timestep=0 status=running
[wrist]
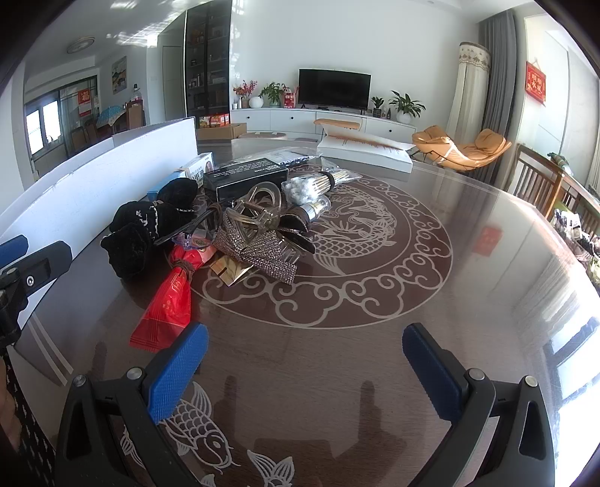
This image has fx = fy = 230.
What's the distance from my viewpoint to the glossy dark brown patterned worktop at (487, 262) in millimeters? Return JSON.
{"result_mm": 218}
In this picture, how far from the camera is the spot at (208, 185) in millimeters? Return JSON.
{"result_mm": 263}
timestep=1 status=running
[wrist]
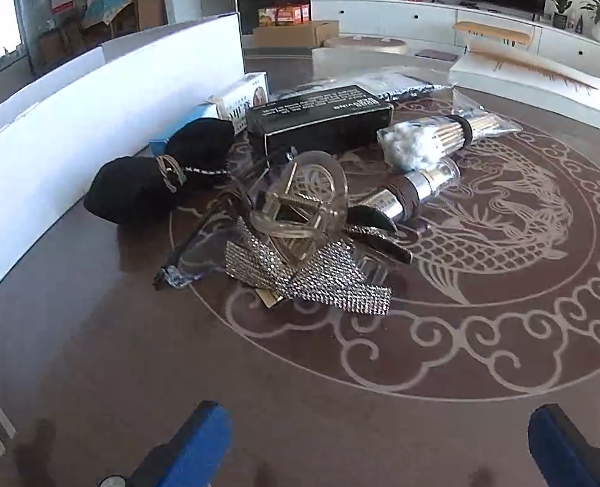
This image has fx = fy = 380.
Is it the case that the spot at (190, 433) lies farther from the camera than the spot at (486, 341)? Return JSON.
{"result": false}
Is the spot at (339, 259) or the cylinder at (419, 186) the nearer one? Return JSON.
{"result": "spot at (339, 259)"}
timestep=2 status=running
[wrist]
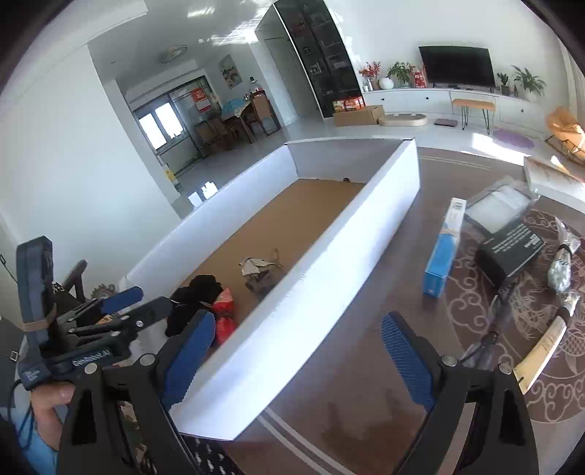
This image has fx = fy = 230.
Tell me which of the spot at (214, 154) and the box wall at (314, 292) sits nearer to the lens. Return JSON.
{"result": "box wall at (314, 292)"}
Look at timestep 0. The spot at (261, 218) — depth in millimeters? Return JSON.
{"result_mm": 166}
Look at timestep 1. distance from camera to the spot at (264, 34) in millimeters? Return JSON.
{"result_mm": 2739}
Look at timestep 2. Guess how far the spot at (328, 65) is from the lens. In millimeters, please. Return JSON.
{"result_mm": 2360}
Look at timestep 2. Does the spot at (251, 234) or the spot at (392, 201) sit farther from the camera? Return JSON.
{"result": "spot at (251, 234)"}
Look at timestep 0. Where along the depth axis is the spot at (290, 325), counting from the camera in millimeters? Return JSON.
{"result_mm": 156}
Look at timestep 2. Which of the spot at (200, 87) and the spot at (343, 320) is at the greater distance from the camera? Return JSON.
{"result": "spot at (200, 87)"}
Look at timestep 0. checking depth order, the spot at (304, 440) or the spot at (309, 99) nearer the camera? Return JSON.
{"result": "spot at (304, 440)"}
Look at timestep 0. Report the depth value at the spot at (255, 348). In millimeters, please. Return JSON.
{"result_mm": 141}
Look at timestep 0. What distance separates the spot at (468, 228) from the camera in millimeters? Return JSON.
{"result_mm": 275}
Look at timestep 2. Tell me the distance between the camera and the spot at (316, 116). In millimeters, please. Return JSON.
{"result_mm": 3754}
